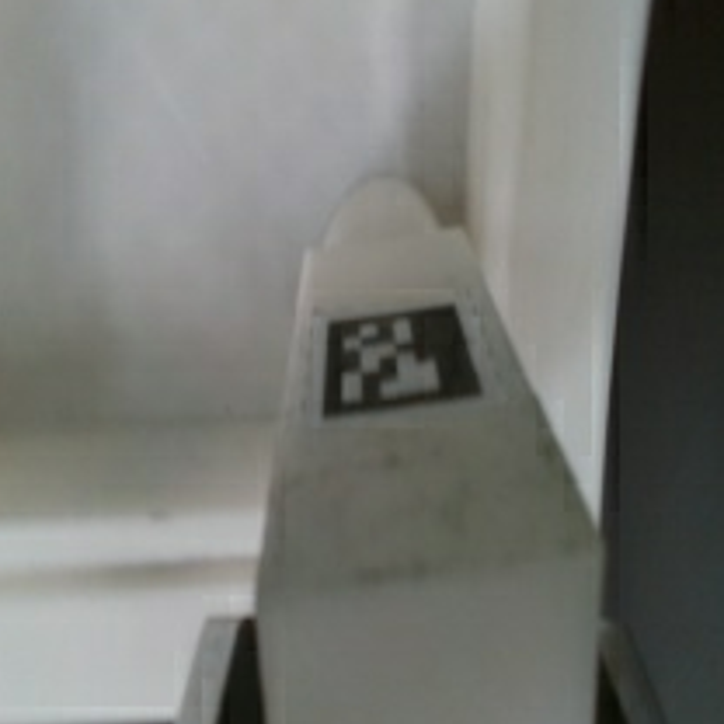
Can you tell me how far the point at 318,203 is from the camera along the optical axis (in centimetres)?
13.4

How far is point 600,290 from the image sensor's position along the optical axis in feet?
0.36

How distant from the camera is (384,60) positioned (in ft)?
0.42

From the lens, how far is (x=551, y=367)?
0.375ft

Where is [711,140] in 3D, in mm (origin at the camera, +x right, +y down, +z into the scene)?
(84, -30, 131)

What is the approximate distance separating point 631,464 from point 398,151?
0.265 ft

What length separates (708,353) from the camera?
142 mm

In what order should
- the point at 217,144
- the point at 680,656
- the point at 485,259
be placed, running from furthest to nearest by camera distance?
the point at 680,656 → the point at 217,144 → the point at 485,259

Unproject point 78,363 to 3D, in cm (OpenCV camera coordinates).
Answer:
(-7.3, 0.0, 14.4)

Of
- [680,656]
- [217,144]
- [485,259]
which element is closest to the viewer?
[485,259]

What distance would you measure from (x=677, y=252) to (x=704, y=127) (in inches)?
0.70

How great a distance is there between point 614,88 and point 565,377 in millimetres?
33

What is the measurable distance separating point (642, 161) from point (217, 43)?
10.2cm

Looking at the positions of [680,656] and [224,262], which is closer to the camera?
[224,262]

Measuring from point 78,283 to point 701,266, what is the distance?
0.16m

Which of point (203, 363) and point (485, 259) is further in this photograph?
point (203, 363)

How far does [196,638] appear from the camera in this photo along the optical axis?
12.7 cm

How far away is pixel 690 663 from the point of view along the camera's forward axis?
163 mm

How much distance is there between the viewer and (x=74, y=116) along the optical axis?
0.13 metres

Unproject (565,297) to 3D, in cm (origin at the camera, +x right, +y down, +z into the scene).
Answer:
(4.1, -0.7, 11.1)

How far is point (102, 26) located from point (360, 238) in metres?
0.06

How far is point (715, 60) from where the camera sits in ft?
0.41
